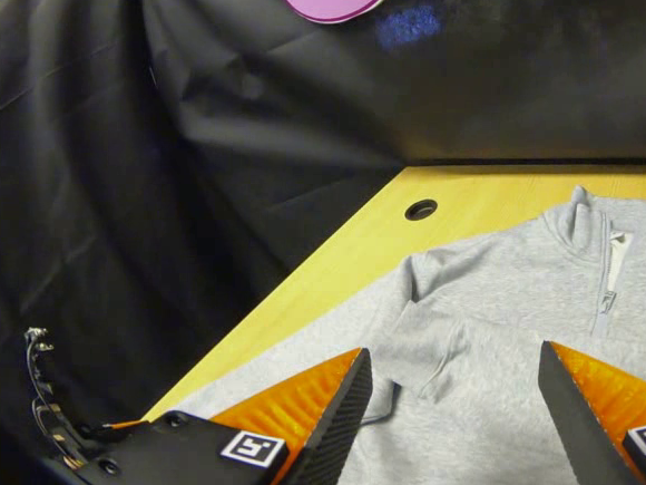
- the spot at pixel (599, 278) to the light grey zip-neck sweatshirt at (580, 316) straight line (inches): 2.1
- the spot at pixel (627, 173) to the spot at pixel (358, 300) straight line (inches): 16.4
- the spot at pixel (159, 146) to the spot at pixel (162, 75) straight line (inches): 7.8
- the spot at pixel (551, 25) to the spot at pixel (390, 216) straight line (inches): 16.0
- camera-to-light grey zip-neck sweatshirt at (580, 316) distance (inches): 10.2
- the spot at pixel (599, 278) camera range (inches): 10.7
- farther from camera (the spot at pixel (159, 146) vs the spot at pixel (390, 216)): spot at pixel (159, 146)
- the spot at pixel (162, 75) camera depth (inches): 24.5
